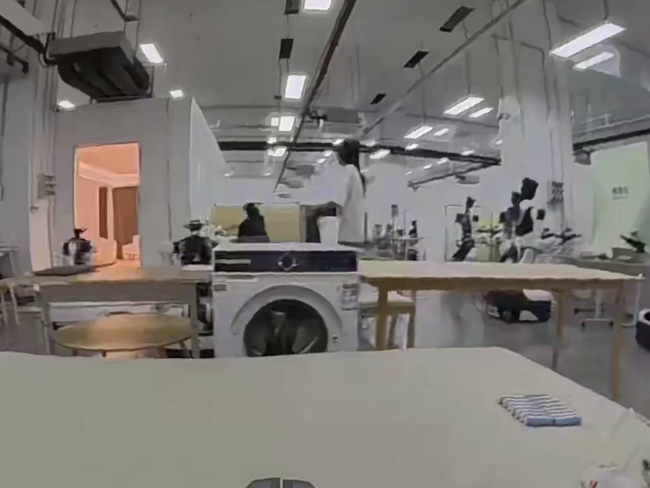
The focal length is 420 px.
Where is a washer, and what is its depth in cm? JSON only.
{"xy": [282, 298], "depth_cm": 163.2}
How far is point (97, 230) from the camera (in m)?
6.412
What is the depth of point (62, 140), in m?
5.891
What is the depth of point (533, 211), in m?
3.769
